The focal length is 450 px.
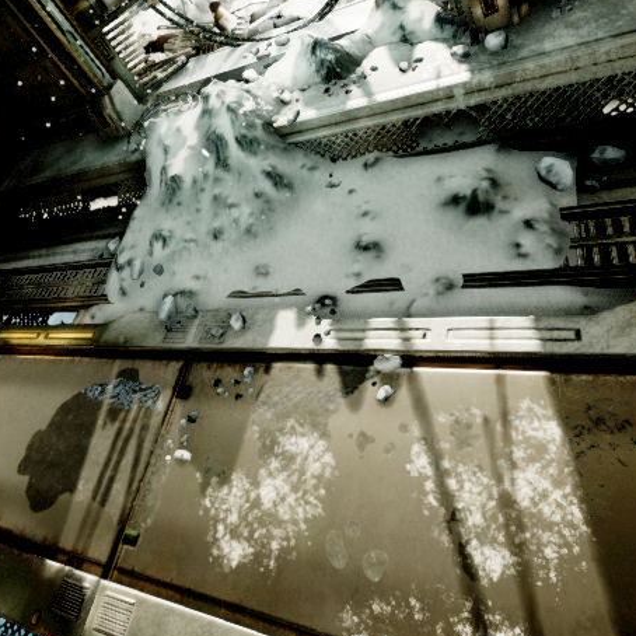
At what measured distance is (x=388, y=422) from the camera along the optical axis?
8.33 feet

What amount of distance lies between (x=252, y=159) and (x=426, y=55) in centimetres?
159

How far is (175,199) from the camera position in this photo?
12.9ft

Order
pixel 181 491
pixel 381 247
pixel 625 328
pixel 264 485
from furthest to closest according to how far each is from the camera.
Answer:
pixel 381 247, pixel 181 491, pixel 264 485, pixel 625 328

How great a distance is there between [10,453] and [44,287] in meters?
1.82

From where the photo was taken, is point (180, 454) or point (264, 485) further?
point (180, 454)

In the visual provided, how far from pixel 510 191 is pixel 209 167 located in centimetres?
242

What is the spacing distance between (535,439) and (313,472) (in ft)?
3.78

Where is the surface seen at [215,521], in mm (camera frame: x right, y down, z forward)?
(-598, 1161, 2607)

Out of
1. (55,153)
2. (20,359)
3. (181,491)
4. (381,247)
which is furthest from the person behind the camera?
(55,153)

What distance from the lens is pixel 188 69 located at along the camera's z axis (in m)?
5.12

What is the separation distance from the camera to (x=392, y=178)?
3.38 metres

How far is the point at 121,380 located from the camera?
348cm

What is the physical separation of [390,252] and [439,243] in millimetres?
325

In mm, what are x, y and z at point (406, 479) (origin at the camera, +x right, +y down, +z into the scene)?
(446, 816, 2354)

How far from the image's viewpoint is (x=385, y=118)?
3391 millimetres

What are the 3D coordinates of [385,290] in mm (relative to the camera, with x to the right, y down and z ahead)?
(438, -188, 2959)

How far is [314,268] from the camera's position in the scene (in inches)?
129

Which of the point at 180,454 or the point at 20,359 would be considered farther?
the point at 20,359

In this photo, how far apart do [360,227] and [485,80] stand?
131 cm

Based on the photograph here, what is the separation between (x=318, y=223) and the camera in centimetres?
347

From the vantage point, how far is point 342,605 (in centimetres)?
217

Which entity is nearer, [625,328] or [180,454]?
[625,328]
